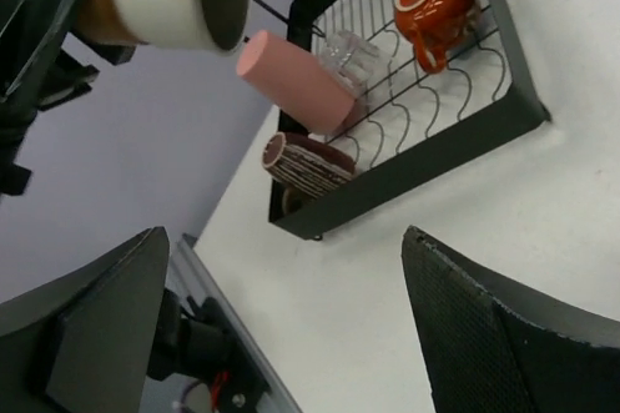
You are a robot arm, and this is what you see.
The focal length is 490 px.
If the striped brown cup were knocked directly away from the orange-red mug, would it slide toward the right or left edge of the picture?
a) right
b) left

b)

Which side of the orange-red mug, left or right as the camera sees it, would you poke so that it slides farther from the salmon tumbler?
a) left
b) right

a)

